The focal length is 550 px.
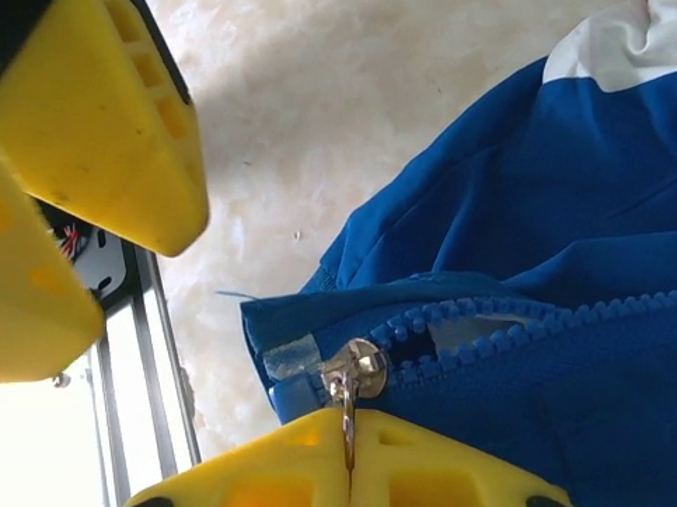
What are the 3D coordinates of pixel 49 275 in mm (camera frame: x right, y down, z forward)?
(-42, 3, 80)

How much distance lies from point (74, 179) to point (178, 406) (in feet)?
0.596

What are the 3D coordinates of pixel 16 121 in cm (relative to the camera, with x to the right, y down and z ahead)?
(-7.5, -3.1, 12.7)

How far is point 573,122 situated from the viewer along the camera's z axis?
22.3 centimetres

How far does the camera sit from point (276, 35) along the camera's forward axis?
36.7cm

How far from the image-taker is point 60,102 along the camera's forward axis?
0.123 meters

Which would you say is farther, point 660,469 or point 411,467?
point 660,469

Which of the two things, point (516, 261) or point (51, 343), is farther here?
point (516, 261)

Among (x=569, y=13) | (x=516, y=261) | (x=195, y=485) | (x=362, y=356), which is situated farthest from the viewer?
(x=569, y=13)

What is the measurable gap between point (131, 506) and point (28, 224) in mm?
42

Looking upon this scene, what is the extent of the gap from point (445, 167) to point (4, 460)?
11.79 inches

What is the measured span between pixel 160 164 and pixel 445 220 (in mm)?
129

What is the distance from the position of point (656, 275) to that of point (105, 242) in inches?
12.21

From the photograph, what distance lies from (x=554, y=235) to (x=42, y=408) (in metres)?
0.297

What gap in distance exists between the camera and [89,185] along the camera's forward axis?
5.15 inches

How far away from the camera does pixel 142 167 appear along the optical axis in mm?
127

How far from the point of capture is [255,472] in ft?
0.236

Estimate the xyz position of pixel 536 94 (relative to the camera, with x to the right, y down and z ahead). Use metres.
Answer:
(0.086, -0.069, 0.236)

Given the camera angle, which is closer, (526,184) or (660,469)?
(660,469)

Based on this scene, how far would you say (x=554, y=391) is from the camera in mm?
107

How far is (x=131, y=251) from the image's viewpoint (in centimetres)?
34.4

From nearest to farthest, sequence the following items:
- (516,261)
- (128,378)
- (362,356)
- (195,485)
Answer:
(195,485) → (362,356) → (516,261) → (128,378)

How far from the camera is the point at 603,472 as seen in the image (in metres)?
0.112
